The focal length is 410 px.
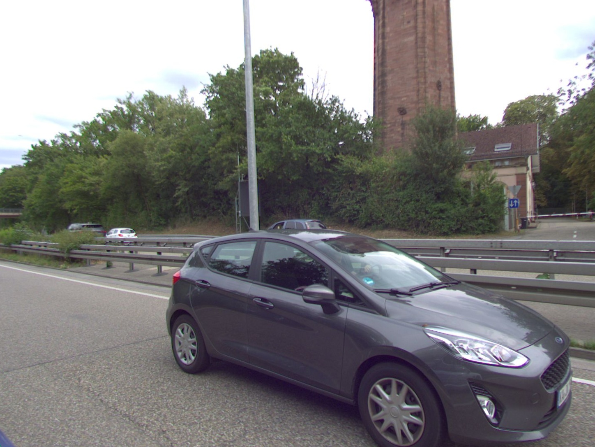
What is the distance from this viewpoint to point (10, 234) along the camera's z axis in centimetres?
2555

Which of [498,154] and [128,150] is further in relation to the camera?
[128,150]

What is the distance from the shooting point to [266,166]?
3251cm

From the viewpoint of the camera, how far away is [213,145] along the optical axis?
34.9 metres

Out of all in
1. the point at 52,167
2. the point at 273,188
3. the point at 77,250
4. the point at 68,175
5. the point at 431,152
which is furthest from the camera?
the point at 52,167

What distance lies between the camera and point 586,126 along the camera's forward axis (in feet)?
78.2

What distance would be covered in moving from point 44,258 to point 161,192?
39298mm

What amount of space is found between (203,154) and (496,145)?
93.9ft

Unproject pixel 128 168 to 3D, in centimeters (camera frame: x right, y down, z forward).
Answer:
(-2008, -641, 4986)

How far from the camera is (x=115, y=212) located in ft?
198

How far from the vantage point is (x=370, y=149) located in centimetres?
3211

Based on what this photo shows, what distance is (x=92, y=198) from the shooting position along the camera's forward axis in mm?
63063

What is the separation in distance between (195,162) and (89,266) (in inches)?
1159

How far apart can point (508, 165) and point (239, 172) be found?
23.1m

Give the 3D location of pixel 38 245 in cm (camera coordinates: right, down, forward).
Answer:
(-1294, 106, 2106)

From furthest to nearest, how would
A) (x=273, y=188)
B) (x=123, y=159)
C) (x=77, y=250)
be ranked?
1. (x=123, y=159)
2. (x=273, y=188)
3. (x=77, y=250)

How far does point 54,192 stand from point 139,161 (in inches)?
1194

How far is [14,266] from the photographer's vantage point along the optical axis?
1507 cm

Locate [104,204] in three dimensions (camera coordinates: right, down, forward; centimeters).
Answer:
(-3028, -291, 6600)

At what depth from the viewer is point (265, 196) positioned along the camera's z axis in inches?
1563

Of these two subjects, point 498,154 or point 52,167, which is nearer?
point 498,154

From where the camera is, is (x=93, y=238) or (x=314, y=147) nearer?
(x=93, y=238)

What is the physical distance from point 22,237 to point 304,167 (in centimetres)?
2091
